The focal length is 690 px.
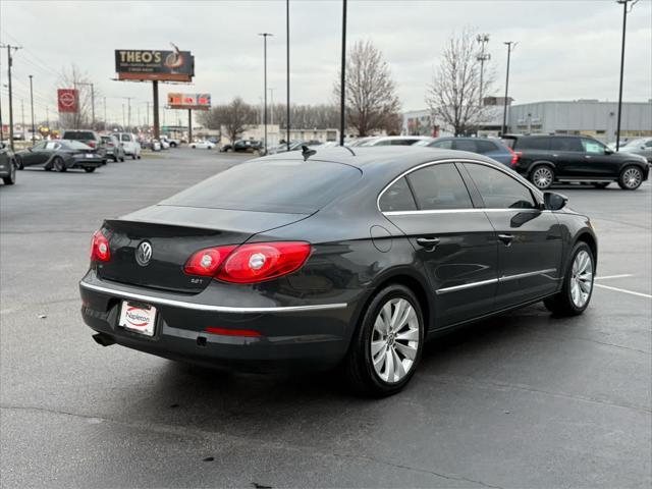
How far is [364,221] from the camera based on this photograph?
14.0 feet

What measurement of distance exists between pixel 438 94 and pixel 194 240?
44252mm

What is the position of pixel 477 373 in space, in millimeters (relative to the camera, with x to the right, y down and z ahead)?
(1066, 908, 4867)

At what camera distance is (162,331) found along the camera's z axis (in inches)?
153

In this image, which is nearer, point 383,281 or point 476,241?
point 383,281

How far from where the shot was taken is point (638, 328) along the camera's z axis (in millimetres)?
6062

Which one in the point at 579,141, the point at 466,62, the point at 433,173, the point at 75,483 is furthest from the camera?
the point at 466,62

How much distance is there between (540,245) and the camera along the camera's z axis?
5.74m

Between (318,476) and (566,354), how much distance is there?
9.03ft

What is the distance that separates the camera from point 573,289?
6387 millimetres

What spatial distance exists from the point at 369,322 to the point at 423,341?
63cm

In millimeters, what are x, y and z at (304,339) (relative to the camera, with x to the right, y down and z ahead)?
(-123, 533, 3865)

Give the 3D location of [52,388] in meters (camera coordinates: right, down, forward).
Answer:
(-1.78, 0.94, 4.50)

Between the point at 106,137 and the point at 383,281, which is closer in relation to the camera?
the point at 383,281

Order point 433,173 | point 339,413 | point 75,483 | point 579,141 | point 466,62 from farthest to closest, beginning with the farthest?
point 466,62
point 579,141
point 433,173
point 339,413
point 75,483

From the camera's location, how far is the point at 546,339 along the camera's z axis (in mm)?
5703

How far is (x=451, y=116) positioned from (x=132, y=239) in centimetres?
4686

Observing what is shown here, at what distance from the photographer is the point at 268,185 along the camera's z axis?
4727 mm

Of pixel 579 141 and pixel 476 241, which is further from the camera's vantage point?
pixel 579 141

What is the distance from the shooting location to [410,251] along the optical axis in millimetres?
4430

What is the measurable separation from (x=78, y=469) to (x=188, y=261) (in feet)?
3.95

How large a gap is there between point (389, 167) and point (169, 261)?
5.45ft

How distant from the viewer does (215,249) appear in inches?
151
